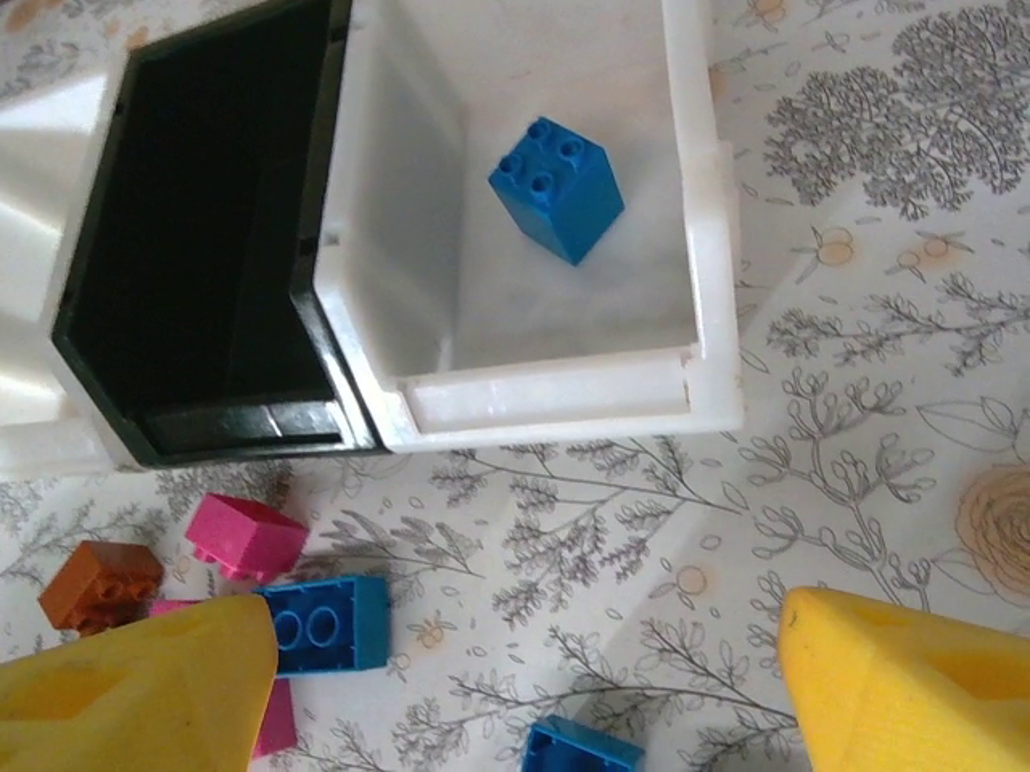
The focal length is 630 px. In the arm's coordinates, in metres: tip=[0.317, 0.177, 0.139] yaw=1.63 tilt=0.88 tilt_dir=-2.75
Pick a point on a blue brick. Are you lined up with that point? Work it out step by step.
Blue brick: at (564, 747)
Going straight down, the gripper lands at: (668, 627)
Error right in the image ≈ -0.032 m
Error up in the image ≈ -0.033 m
Image right, in the arm's axes = (cos(yaw), sin(yaw)) = (cos(1.63), sin(1.63)) = (-0.059, 0.998)
Image up, in the arm's axes = (-sin(yaw), cos(yaw)) = (-0.998, -0.059)
Move = error right * image right + error up * image up = -0.032 * (-0.059, 0.998) + (-0.033) * (-0.998, -0.059) = (0.035, -0.030) m
Target = tip + move = (0.317, 0.177) + (0.035, -0.030) = (0.352, 0.147) m
Length of the move = sqrt(0.035^2 + (-0.030)^2) = 0.046 m
Lined up (within 0.02 m)? 0.046 >= 0.02, so no
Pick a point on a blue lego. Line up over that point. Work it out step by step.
Blue lego: at (556, 185)
Going straight down, the gripper lands at: (668, 627)
Error right in the image ≈ -0.016 m
Error up in the image ≈ 0.142 m
Image right, in the arm's axes = (cos(yaw), sin(yaw)) = (cos(1.63), sin(1.63)) = (-0.059, 0.998)
Image up, in the arm's axes = (-sin(yaw), cos(yaw)) = (-0.998, -0.059)
Move = error right * image right + error up * image up = -0.016 * (-0.059, 0.998) + 0.142 * (-0.998, -0.059) = (-0.141, -0.024) m
Target = tip + move = (0.317, 0.177) + (-0.141, -0.024) = (0.176, 0.153) m
Length of the move = sqrt((-0.141)^2 + (-0.024)^2) = 0.143 m
Lined up before the move (within 0.02 m)? 0.143 >= 0.02, so no
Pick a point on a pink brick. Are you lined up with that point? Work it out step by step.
Pink brick: at (277, 735)
Going straight down, the gripper lands at: (668, 627)
Error right in the image ≈ -0.144 m
Error up in the image ≈ -0.035 m
Image right, in the arm's axes = (cos(yaw), sin(yaw)) = (cos(1.63), sin(1.63)) = (-0.059, 0.998)
Image up, in the arm's axes = (-sin(yaw), cos(yaw)) = (-0.998, -0.059)
Move = error right * image right + error up * image up = -0.144 * (-0.059, 0.998) + (-0.035) * (-0.998, -0.059) = (0.043, -0.142) m
Target = tip + move = (0.317, 0.177) + (0.043, -0.142) = (0.360, 0.035) m
Length of the move = sqrt(0.043^2 + (-0.142)^2) = 0.148 m
Lined up (within 0.02 m)? 0.148 >= 0.02, so no
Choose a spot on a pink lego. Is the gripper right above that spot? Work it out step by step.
Pink lego: at (255, 542)
Going straight down, the gripper lands at: (668, 627)
Error right in the image ≈ -0.145 m
Error up in the image ≈ 0.033 m
Image right, in the arm's axes = (cos(yaw), sin(yaw)) = (cos(1.63), sin(1.63)) = (-0.059, 0.998)
Image up, in the arm's axes = (-sin(yaw), cos(yaw)) = (-0.998, -0.059)
Move = error right * image right + error up * image up = -0.145 * (-0.059, 0.998) + 0.033 * (-0.998, -0.059) = (-0.024, -0.147) m
Target = tip + move = (0.317, 0.177) + (-0.024, -0.147) = (0.293, 0.030) m
Length of the move = sqrt((-0.024)^2 + (-0.147)^2) = 0.149 m
Lined up (within 0.02 m)? 0.149 >= 0.02, so no
